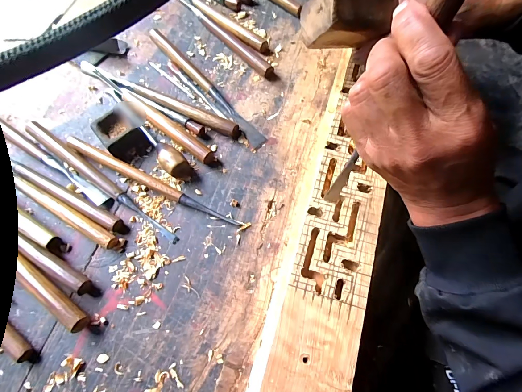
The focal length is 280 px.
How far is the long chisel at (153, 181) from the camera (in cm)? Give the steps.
Edge pixels: (66, 139), (237, 226)
Physical size ≈ 22.8 cm
Size in the image = √((237 - 66)² + (226 - 139)²) = 192 px
Depth = focal length · physical size / size in the image = 280 · 22.8 / 192 = 33.2 cm
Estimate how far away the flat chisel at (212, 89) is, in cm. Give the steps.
Edge pixels: (149, 31), (261, 145)
Physical size ≈ 21.8 cm
Size in the image = √((261 - 149)² + (145 - 31)²) = 160 px
Depth = focal length · physical size / size in the image = 280 · 21.8 / 160 = 38.1 cm
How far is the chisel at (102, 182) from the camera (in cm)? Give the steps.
Edge pixels: (26, 124), (178, 238)
Physical size ≈ 22.8 cm
Size in the image = √((178 - 26)² + (238 - 124)²) = 190 px
Depth = focal length · physical size / size in the image = 280 · 22.8 / 190 = 33.6 cm
